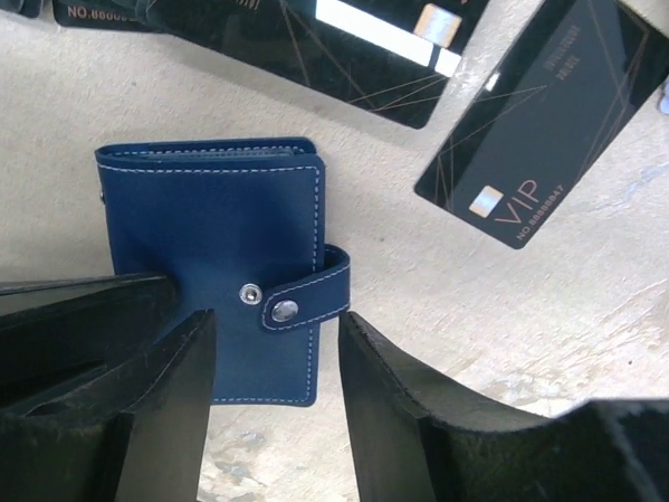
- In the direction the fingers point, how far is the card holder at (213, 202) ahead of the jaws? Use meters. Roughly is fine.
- 0.04 meters
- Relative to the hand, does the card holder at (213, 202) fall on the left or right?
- Left
